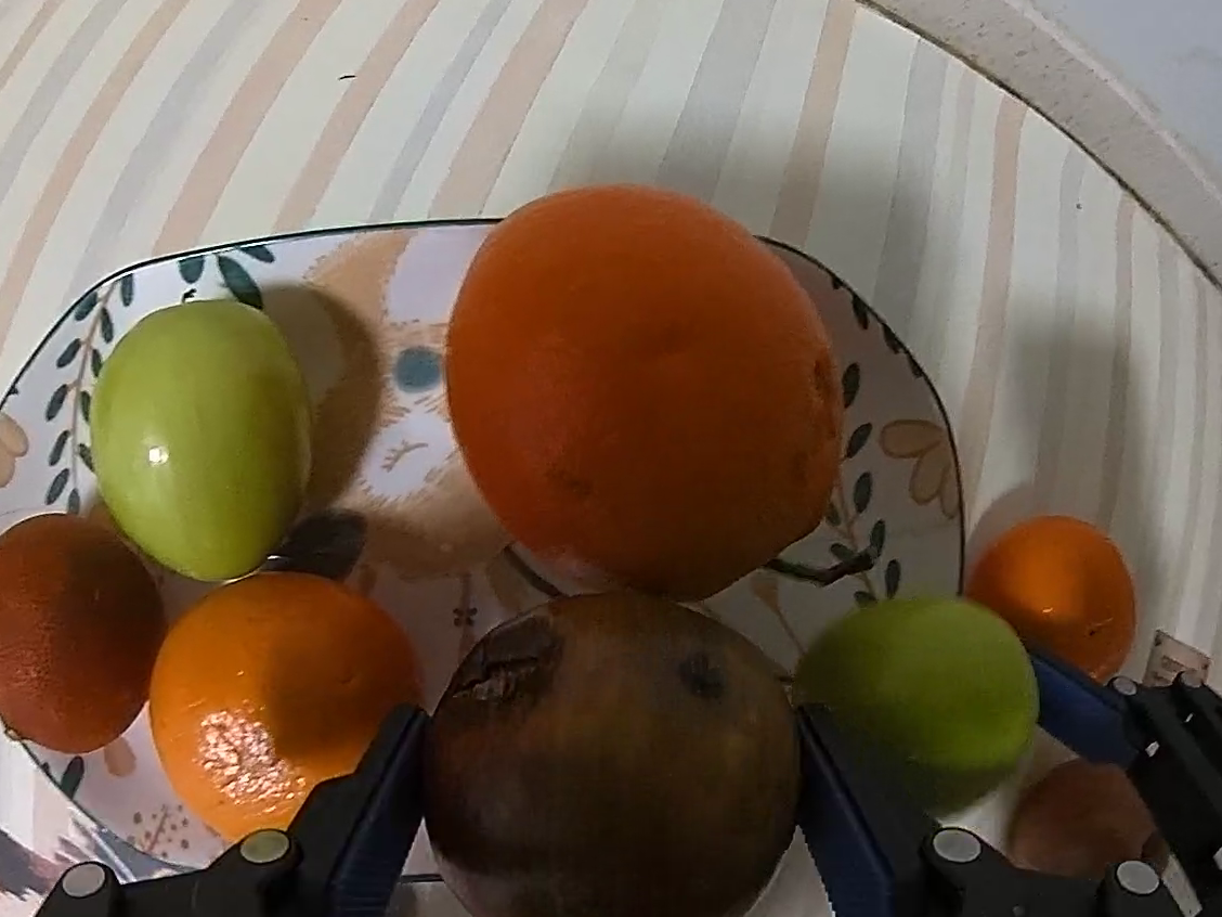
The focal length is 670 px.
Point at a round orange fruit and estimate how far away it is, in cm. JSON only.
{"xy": [645, 387], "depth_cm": 9.7}
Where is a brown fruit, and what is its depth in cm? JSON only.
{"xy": [614, 744], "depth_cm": 8.5}
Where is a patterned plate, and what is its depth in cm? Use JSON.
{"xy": [398, 524], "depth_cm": 16.0}
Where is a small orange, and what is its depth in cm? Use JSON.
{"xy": [277, 675], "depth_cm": 11.0}
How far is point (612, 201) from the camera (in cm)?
10.0
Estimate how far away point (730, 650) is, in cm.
10.1
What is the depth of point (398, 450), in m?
0.159
